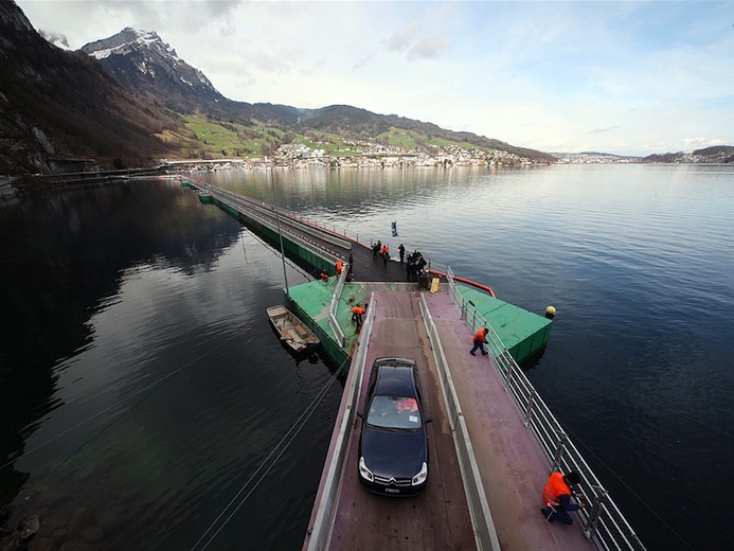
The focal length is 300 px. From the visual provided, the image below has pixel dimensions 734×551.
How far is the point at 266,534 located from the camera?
38.7 feet

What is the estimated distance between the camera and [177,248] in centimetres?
5008

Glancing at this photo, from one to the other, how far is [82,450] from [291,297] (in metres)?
15.4

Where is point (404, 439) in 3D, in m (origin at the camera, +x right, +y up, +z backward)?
(1.20, -5.23, -9.61)

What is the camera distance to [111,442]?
1578 centimetres

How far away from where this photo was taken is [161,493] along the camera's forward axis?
1326cm

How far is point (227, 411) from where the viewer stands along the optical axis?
17450 mm

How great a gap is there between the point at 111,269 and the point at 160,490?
37.4 m

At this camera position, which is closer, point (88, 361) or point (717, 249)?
point (88, 361)

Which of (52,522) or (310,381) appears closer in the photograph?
(52,522)

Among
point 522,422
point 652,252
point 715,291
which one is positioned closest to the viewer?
point 522,422

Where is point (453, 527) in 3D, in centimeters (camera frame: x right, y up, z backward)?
(240, -690, -822)

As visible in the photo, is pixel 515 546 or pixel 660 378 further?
pixel 660 378

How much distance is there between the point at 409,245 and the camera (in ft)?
165

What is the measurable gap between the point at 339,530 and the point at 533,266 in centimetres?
3940

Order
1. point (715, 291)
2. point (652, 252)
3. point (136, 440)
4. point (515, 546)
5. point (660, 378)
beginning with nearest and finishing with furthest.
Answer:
point (515, 546)
point (136, 440)
point (660, 378)
point (715, 291)
point (652, 252)

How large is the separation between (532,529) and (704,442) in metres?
14.5

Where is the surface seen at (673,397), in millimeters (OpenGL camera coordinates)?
(18422, -7361, -17748)

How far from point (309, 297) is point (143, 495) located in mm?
16163

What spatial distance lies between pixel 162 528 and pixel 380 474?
32.4 feet

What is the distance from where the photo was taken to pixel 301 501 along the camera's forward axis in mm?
12813

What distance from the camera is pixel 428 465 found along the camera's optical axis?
962 centimetres

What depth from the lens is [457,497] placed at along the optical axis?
8917 mm
